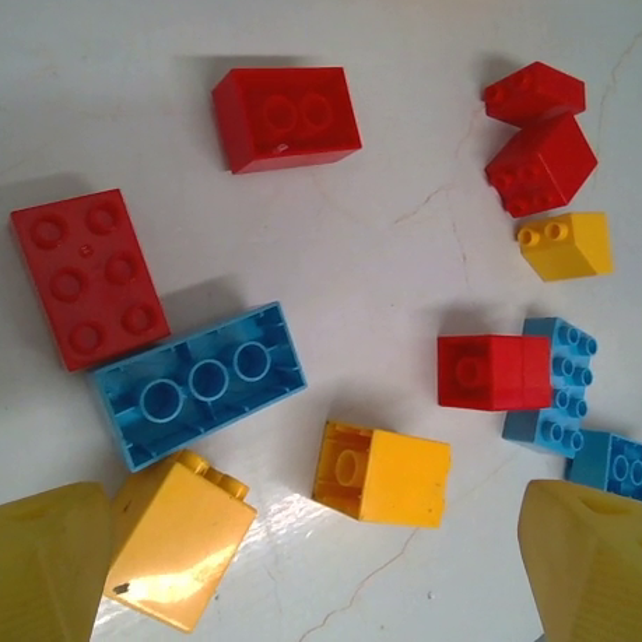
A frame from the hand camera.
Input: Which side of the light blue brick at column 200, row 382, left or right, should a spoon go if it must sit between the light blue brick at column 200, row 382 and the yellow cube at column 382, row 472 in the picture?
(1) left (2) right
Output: (2) right
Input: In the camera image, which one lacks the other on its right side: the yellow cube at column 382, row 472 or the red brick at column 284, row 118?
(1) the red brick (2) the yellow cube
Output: (2) the yellow cube
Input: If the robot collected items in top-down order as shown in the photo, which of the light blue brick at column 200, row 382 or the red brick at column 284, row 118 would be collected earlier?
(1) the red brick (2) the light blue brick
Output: (1) the red brick
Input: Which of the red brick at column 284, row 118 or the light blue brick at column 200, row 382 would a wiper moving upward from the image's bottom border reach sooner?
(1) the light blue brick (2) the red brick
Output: (1) the light blue brick
